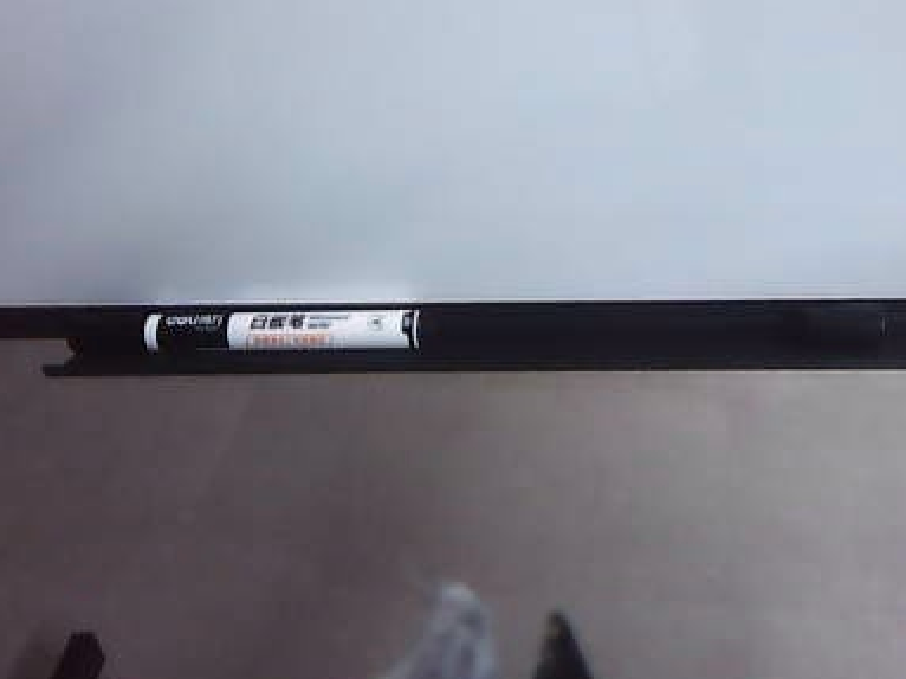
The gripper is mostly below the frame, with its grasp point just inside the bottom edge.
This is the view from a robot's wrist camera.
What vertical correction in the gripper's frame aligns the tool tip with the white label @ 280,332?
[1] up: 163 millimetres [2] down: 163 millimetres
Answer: [2] down: 163 millimetres
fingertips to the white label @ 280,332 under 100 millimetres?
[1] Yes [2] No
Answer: [2] No
